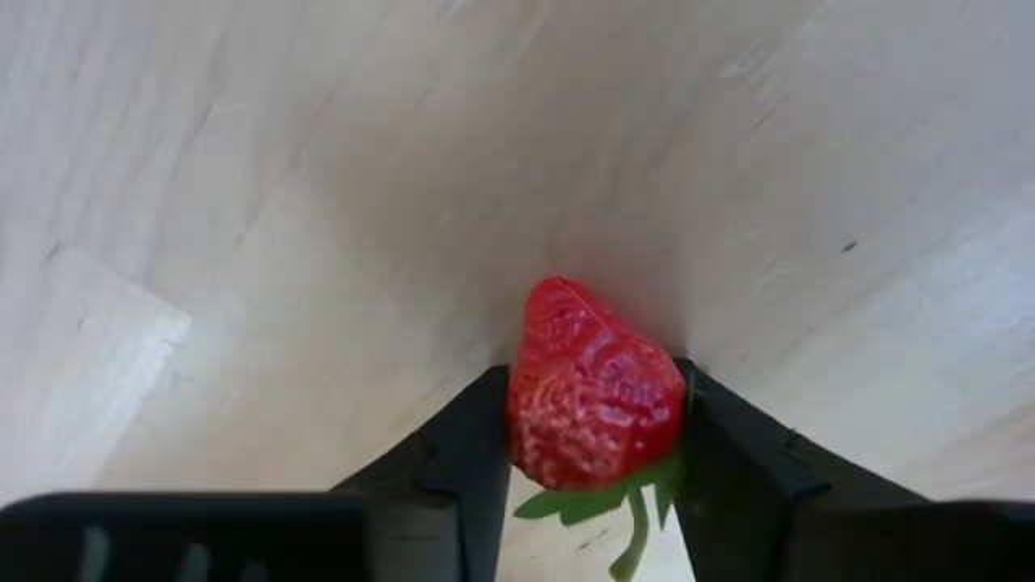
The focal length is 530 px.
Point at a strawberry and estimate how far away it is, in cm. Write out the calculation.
Pixel: (591, 388)
Opposite edges: (507, 421), (678, 435)
Size in the image = sqrt((678 - 507)**2 + (435 - 421)**2) = 172 px
Real size ~ 2.7 cm
Distance from the camera = focal length * real size / size in the image = 530 * 2.7 / 172 = 8.3 cm
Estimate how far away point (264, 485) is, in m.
0.121
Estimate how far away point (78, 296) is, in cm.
9.4
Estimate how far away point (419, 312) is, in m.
0.094
